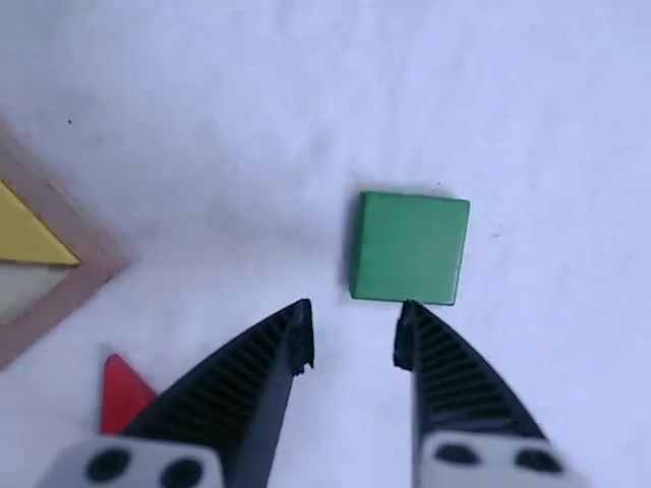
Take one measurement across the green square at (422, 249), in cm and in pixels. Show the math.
Physical size: about 3.5 cm
Edge pixels: (353, 243), (462, 253)
Size in pixels = sqrt((462 - 353)^2 + (253 - 243)^2) = 109 px
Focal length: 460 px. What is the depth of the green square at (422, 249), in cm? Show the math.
Depth = focal length * physical size / size in pixels = 460 * 3.5 / 109 = 14.8 cm
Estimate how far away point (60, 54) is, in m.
0.135
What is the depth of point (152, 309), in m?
0.153
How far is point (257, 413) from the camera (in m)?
0.089
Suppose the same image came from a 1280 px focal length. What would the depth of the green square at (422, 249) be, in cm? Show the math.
Depth = focal length * physical size / size in pixels = 1280 * 3.5 / 109 = 41.1 cm
